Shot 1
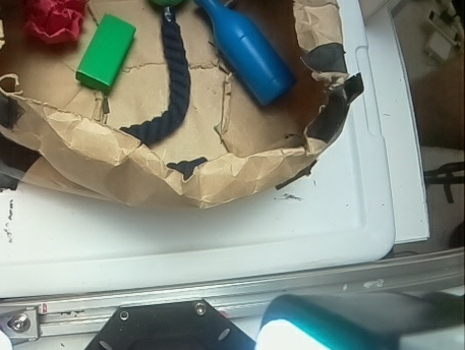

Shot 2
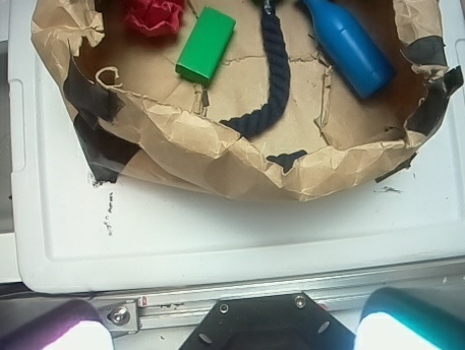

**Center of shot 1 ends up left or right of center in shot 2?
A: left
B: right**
B: right

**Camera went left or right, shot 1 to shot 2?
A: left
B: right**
A: left

